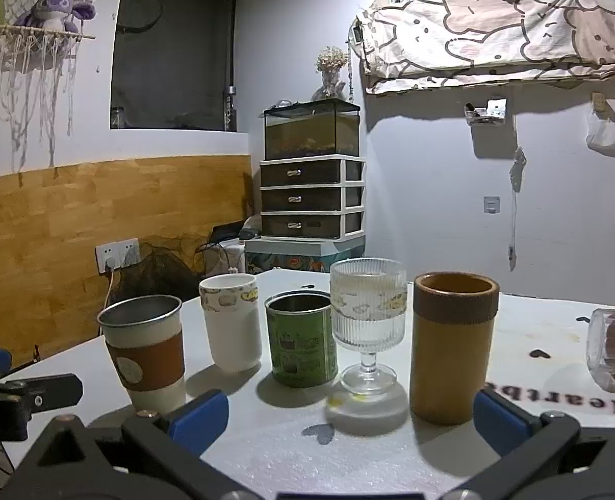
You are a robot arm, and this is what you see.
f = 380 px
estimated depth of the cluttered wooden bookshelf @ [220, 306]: no cluttered wooden bookshelf in this image
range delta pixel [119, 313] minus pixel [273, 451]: 3 inches
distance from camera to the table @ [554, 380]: 13 inches
